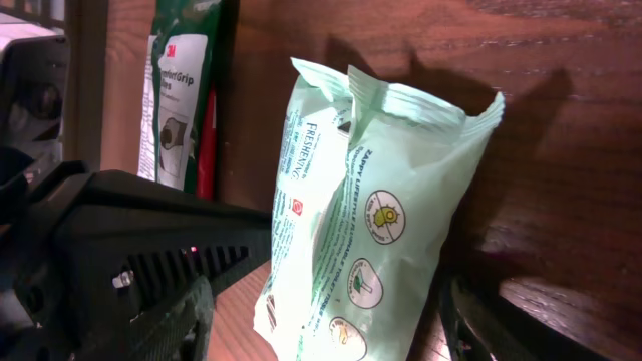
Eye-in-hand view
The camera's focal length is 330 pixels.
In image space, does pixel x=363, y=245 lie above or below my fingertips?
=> Above.
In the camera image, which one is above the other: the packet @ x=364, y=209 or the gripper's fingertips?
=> The packet @ x=364, y=209.
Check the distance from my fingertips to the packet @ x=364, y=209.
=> 3.1 cm.
